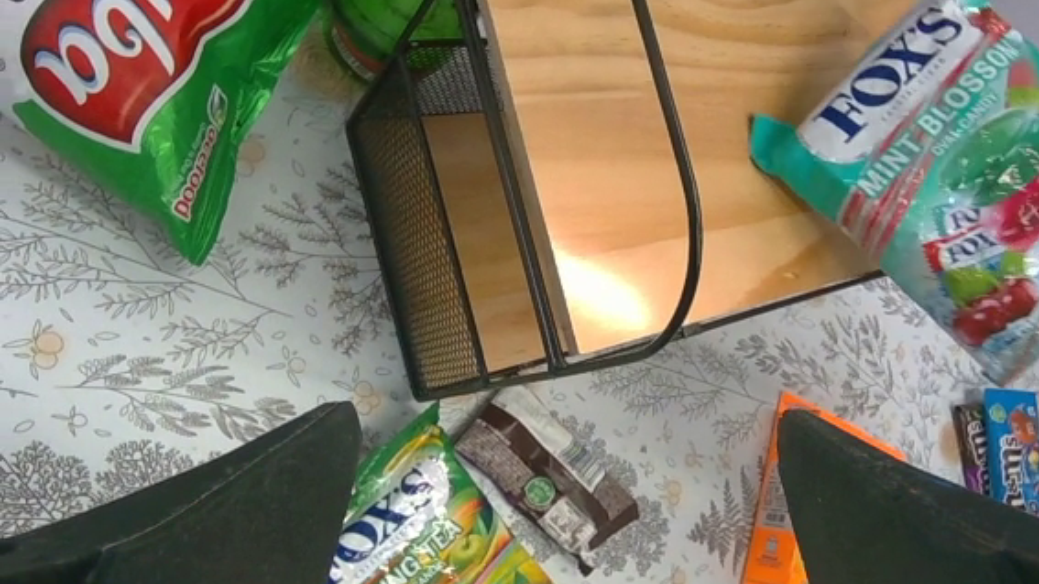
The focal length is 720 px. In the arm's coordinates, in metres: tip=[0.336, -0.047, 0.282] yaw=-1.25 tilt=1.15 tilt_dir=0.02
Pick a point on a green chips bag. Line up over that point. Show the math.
Green chips bag: pixel (156, 8)
Where the gripper would land: (287, 446)
Offset right in the picture ≈ -0.080 m
Offset up in the picture ≈ 0.170 m
Picture right, in the arm's axes = (cos(yaw), sin(yaw)) = (cos(-1.25), sin(-1.25)) = (0.315, -0.949)
Picture up, in the arm's axes = (-sin(yaw), cos(yaw)) = (0.949, 0.315)
Move = offset right × picture right + offset up × picture up = -0.080 × (0.315, -0.949) + 0.170 × (0.949, 0.315) = (0.136, 0.129) m
Goal = tip + move = (0.336, -0.047) + (0.136, 0.129) = (0.472, 0.082) m
Length of the move = √(0.136² + 0.129²) = 0.187 m
Already lined up (within 0.02 m)? 0.187 ≥ 0.02, so no
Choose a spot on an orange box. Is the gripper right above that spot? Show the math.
Orange box: pixel (776, 572)
Where the gripper would land: (287, 446)
Offset right in the picture ≈ 0.316 m
Offset up in the picture ≈ -0.079 m
Picture right, in the arm's axes = (cos(yaw), sin(yaw)) = (cos(-1.25), sin(-1.25)) = (0.315, -0.949)
Picture up, in the arm's axes = (-sin(yaw), cos(yaw)) = (0.949, 0.315)
Move = offset right × picture right + offset up × picture up = 0.316 × (0.315, -0.949) + (-0.079) × (0.949, 0.315) = (0.025, -0.325) m
Goal = tip + move = (0.336, -0.047) + (0.025, -0.325) = (0.361, -0.372) m
Length of the move = √(0.025² + (-0.325)²) = 0.326 m
Lined up (within 0.02 m)? 0.326 ≥ 0.02, so no
